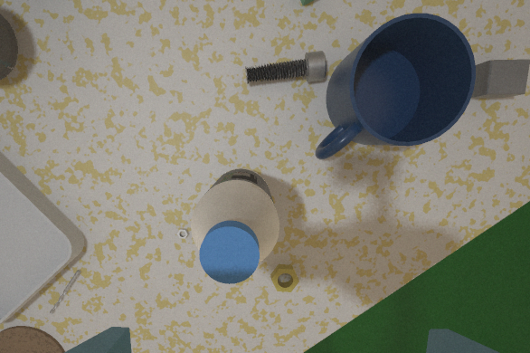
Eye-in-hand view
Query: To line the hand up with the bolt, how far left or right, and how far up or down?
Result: right 2.6 centimetres, then up 13.5 centimetres
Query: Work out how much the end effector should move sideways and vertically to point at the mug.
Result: right 13.1 centimetres, then up 12.3 centimetres
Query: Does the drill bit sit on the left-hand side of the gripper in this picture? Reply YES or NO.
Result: YES
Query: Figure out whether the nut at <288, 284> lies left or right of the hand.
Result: right
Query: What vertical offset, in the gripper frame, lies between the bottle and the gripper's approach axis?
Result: up 2.4 centimetres
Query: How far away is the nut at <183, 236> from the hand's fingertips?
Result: approx. 24.5 centimetres
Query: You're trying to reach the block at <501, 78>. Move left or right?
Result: right
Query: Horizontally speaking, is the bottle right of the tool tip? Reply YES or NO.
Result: NO
